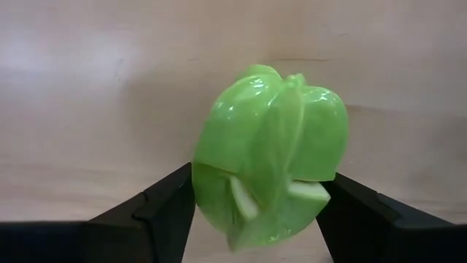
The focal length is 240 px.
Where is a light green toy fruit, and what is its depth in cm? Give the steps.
Position in the image: (271, 146)
Endpoints: (199, 142), (327, 180)
Span in the image = √((327 - 199)² + (180 - 142)²) = 134 px
True span ≈ 4.7 cm
Depth = focal length × true span / span in the image = 240 × 4.7 / 134 = 8.4 cm
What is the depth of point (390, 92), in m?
0.104
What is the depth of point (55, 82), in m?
0.100
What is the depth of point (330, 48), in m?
0.096
